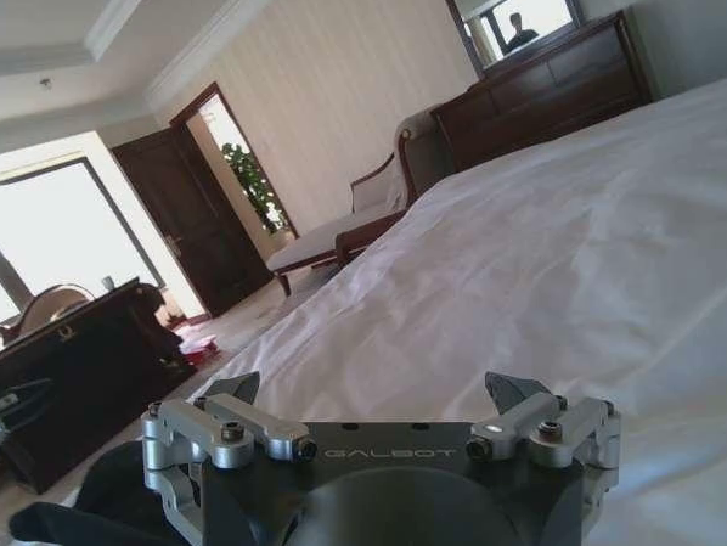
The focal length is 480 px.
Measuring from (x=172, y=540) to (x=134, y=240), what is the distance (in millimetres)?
5382

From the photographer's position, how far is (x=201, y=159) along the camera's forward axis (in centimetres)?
524.5

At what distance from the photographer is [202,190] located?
17.006 feet

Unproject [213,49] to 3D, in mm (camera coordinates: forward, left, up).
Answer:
(4345, 1392, 2076)

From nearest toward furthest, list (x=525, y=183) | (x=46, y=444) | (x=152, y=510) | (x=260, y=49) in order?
(x=152, y=510) → (x=525, y=183) → (x=46, y=444) → (x=260, y=49)

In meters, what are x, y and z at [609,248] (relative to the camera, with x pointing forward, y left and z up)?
(0.562, -0.288, 0.028)

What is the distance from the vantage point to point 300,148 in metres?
4.401

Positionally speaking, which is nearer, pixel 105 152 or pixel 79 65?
pixel 79 65

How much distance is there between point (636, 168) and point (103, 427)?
3417mm

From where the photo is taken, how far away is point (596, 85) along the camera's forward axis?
2574 mm

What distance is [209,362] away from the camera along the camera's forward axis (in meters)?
3.536

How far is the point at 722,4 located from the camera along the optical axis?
2544mm

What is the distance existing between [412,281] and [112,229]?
5316 mm

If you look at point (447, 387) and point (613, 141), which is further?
point (613, 141)

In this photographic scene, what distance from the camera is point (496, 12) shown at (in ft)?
9.999

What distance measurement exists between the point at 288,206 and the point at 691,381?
464.5 cm

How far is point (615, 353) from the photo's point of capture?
407 mm

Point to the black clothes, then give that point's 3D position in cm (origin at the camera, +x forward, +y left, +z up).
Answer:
(101, 500), at (53.5, 30.2, -26.2)
